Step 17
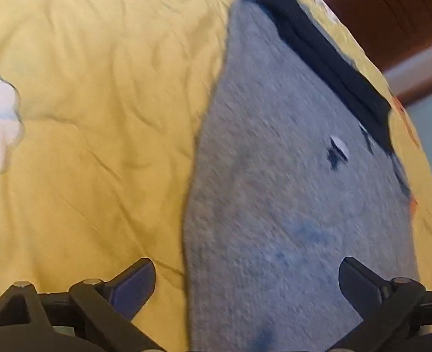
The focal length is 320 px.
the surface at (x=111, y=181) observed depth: 16.0 cm.
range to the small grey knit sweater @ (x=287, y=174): 26.7 cm.
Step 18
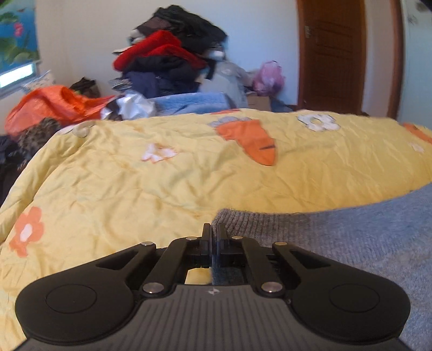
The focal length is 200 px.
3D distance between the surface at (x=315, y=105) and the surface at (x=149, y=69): 177.7 cm.
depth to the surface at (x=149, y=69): 118.6 cm.
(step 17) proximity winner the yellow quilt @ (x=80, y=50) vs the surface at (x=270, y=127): The yellow quilt @ (x=80, y=50).
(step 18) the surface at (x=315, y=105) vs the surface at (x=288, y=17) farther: The surface at (x=315, y=105).
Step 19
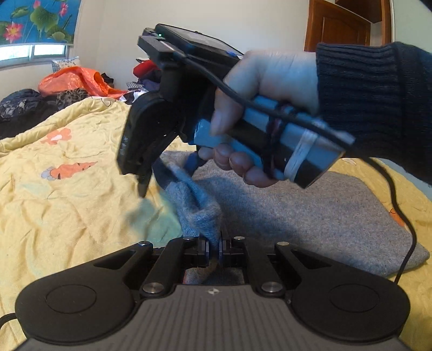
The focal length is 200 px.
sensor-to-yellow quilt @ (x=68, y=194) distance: 22.1 cm.
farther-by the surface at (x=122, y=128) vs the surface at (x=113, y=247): 28.2 cm.
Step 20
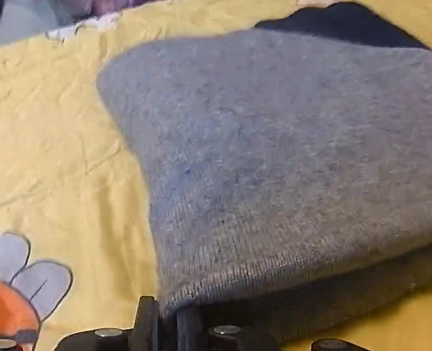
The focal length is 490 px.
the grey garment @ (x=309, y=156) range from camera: 19.9 cm.
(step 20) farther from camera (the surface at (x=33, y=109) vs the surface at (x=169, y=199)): The surface at (x=33, y=109).
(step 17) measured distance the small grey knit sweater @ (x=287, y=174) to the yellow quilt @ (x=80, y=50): 18.7 cm.
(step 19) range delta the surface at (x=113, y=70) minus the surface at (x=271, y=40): 36.4 cm.
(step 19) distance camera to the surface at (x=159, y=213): 22.1 cm.
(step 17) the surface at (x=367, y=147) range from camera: 45.5 cm.
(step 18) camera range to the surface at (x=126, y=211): 23.3 cm.
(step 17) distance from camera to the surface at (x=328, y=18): 63.9 cm.
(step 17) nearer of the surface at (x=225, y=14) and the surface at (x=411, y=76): The surface at (x=225, y=14).
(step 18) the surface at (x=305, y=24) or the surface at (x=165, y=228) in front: The surface at (x=165, y=228).
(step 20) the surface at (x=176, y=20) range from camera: 56.6 cm.
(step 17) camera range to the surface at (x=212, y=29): 28.5 cm.
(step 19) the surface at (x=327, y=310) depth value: 4.3 cm.
